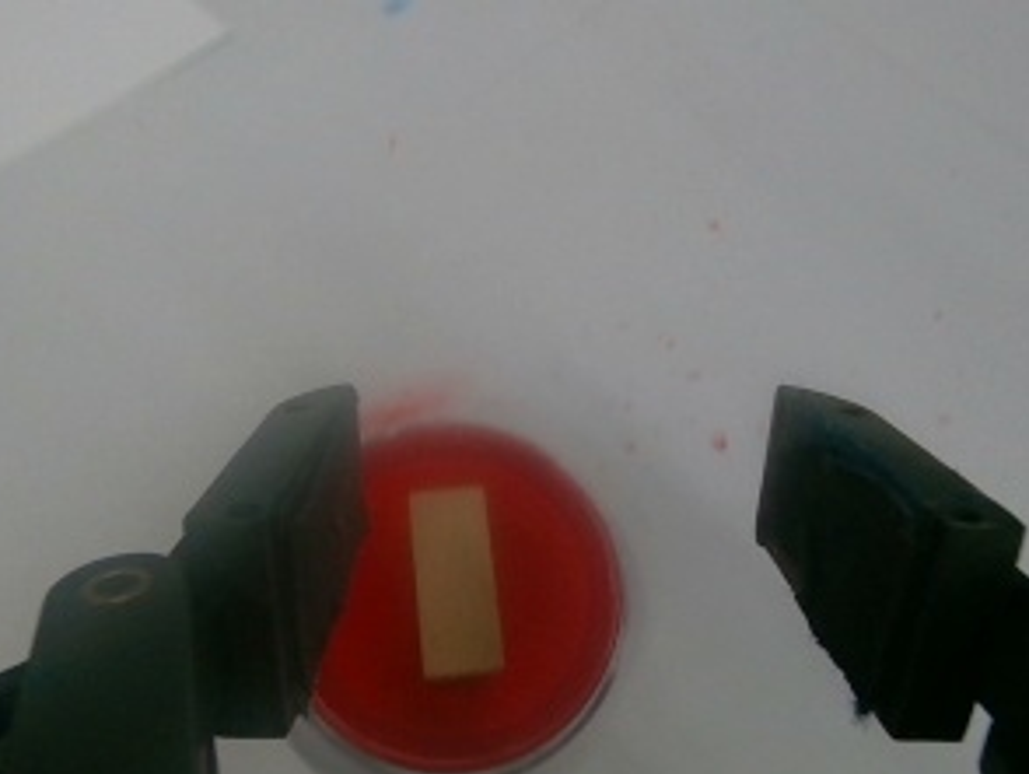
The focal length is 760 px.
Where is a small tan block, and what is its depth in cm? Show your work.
Location: (456, 583)
Edges: (444, 487), (464, 678)
Size in pixels = √((464 - 444)² + (678 - 487)²) = 192 px
Real size ≈ 3.9 cm
Distance from the camera = focal length × real size / size in pixels = 760 × 3.9 / 192 = 15.4 cm
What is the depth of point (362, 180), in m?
0.224
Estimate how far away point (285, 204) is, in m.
0.217
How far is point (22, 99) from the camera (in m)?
0.220
